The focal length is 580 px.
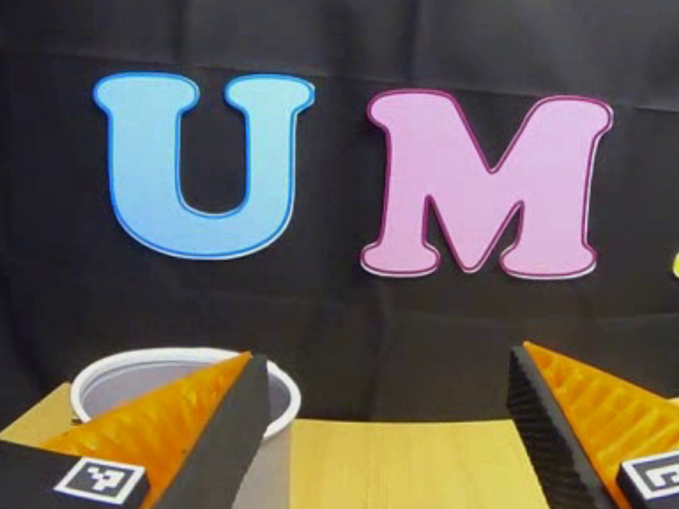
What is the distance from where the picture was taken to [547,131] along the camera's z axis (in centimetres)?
55.2

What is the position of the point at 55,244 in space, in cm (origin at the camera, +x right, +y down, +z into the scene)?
(-35.4, 0.5, 65.2)

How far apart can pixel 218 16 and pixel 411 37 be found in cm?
20.8

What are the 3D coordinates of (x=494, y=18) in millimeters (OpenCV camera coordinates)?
(161, -271, 518)

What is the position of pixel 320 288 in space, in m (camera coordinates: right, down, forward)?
(-0.021, 0.045, 0.633)

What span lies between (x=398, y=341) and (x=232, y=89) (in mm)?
369

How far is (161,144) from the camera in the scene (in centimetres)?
58.5

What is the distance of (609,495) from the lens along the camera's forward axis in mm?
78

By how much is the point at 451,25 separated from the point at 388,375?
0.458m

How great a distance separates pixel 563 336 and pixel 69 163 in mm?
624

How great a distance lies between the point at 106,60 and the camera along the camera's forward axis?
1.847 feet

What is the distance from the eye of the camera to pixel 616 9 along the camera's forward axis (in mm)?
508

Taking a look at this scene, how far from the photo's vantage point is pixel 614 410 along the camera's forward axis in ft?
0.333

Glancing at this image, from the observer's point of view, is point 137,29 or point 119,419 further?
point 137,29

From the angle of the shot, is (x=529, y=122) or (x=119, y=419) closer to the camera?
(x=119, y=419)

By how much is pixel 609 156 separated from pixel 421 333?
0.308m

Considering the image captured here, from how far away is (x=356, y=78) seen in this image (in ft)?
1.802

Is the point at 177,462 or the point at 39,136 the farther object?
the point at 39,136

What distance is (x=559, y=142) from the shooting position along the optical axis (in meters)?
0.555

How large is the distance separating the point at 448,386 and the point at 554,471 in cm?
59.1

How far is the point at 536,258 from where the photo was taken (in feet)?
1.972
